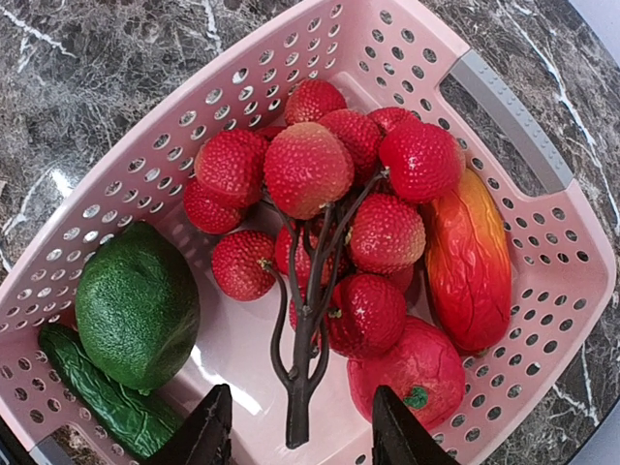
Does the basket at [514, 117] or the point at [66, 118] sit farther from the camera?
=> Farther: the point at [66, 118]
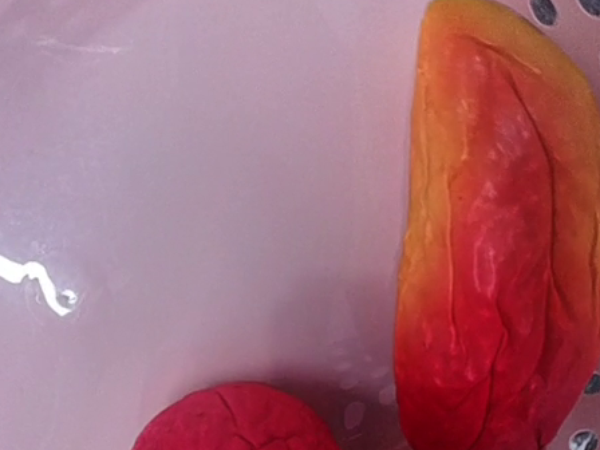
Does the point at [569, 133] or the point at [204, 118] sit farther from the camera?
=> Farther: the point at [204, 118]
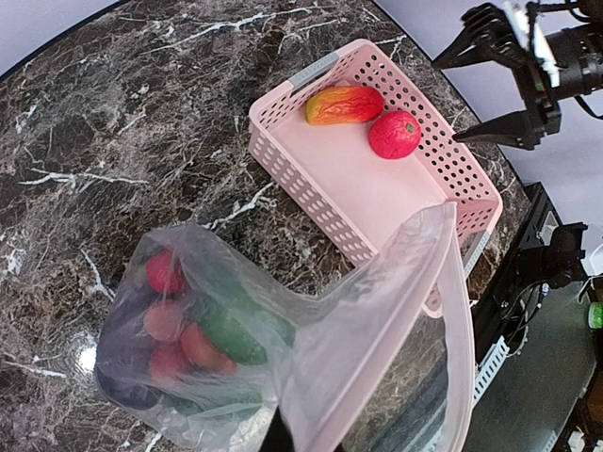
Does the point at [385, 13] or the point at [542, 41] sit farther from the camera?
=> Farther: the point at [385, 13]
